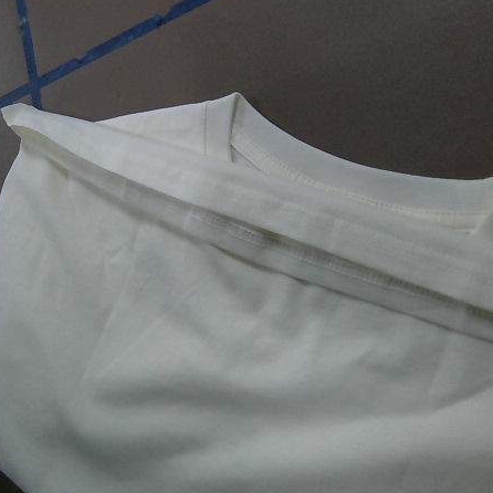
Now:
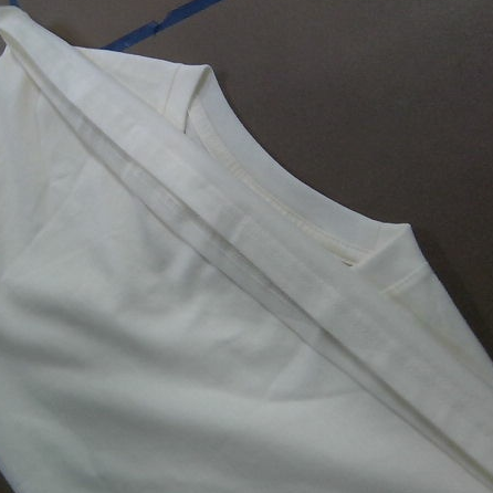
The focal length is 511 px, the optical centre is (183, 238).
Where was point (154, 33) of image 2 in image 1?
[157, 26]
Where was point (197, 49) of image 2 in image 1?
[199, 41]
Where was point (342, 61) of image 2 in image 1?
[341, 52]
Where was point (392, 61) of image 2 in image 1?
[390, 52]
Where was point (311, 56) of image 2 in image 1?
[311, 48]
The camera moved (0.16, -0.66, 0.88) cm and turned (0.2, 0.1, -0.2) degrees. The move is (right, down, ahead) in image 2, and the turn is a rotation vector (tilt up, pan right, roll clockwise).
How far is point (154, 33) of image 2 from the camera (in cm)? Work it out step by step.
Match in image 1: (157, 26)
Lens distortion: small
Without the rotation = (157, 26) rotated by (-0.2, -0.1, 0.2) degrees = (157, 28)
Disparity in y = 28 − 33 = -5 px, too small to triangulate
Depth by eye ≈ 36.3 cm
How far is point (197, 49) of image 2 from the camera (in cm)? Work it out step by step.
Match in image 1: (199, 41)
Lens distortion: small
Without the rotation = (199, 41) rotated by (-0.2, -0.1, 0.2) degrees = (199, 43)
Disparity in y = 43 − 49 = -6 px, too small to triangulate
Depth by eye ≈ 34.7 cm
